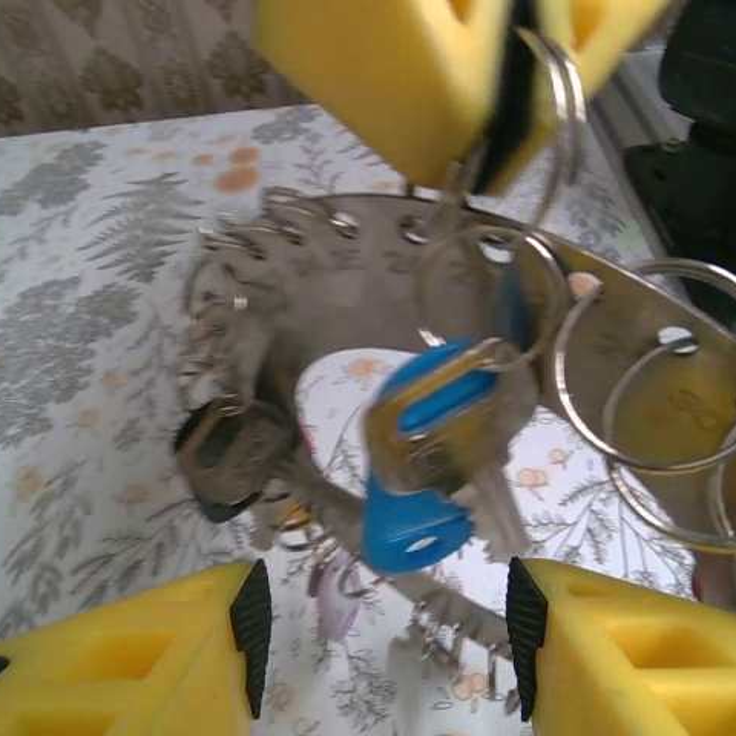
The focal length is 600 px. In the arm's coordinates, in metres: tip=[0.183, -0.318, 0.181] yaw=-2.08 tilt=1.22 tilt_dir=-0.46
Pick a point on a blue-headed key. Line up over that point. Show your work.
Blue-headed key: pixel (419, 514)
Spot straight below the gripper: below the picture
Offset right in the picture ≈ 0.006 m
Offset up in the picture ≈ 0.012 m
Picture right, in the arm's axes = (cos(yaw), sin(yaw)) = (cos(-2.08), sin(-2.08)) = (-0.487, -0.873)
Picture up, in the arm's axes = (-sin(yaw), cos(yaw)) = (0.873, -0.487)
Move = offset right × picture right + offset up × picture up = 0.006 × (-0.487, -0.873) + 0.012 × (0.873, -0.487) = (0.008, -0.011) m
Target = tip + move = (0.183, -0.318) + (0.008, -0.011) = (0.191, -0.329) m
Length of the move = √(0.008² + (-0.011)²) = 0.014 m
Lined up before the move (within 0.02 m)? 0.014 < 0.02, so yes
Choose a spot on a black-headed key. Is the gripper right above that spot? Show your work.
Black-headed key: pixel (232, 451)
Spot straight below the gripper: below the picture
Offset right in the picture ≈ -0.036 m
Offset up in the picture ≈ 0.038 m
Picture right, in the arm's axes = (cos(yaw), sin(yaw)) = (cos(-2.08), sin(-2.08)) = (-0.487, -0.873)
Picture up, in the arm's axes = (-sin(yaw), cos(yaw)) = (0.873, -0.487)
Move = offset right × picture right + offset up × picture up = -0.036 × (-0.487, -0.873) + 0.038 × (0.873, -0.487) = (0.051, 0.013) m
Target = tip + move = (0.183, -0.318) + (0.051, 0.013) = (0.234, -0.305) m
Length of the move = √(0.051² + 0.013²) = 0.053 m
Lined up (within 0.02 m)? 0.053 ≥ 0.02, so no
